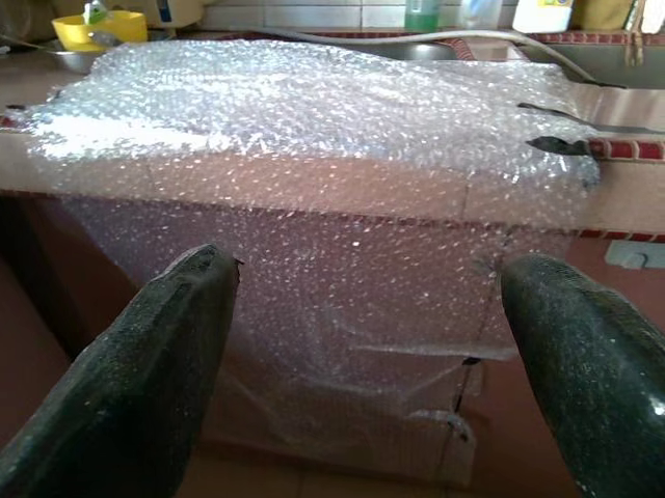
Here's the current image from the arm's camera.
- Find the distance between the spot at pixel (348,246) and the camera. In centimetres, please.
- The spot at pixel (348,246) sits about 38.1 centimetres away.
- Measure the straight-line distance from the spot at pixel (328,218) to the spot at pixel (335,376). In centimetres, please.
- Around 26.6 centimetres.
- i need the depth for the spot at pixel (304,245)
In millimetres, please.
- Close to 392 millimetres.
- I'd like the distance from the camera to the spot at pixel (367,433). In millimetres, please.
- It's about 659 millimetres away.
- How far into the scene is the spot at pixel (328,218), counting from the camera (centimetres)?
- 36.5 centimetres.
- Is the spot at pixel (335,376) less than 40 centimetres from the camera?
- no
